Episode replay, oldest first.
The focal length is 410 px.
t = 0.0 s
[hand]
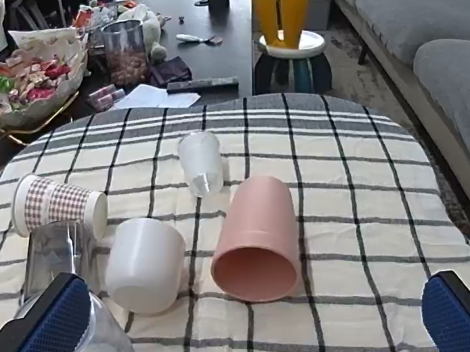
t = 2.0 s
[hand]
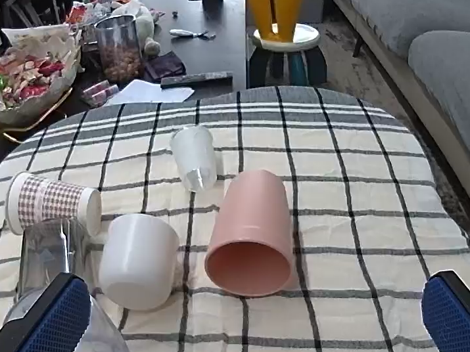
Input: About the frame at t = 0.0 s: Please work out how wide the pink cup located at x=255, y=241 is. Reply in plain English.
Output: roughly 6.8 cm
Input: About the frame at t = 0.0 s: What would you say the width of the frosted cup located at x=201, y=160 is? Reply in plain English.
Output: Looks like 4.7 cm.
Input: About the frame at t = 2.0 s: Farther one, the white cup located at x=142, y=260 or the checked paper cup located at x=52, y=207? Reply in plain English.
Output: The checked paper cup is further.
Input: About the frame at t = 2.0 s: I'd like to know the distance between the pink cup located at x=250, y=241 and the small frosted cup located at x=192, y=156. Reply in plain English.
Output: Close to 17.2 cm.
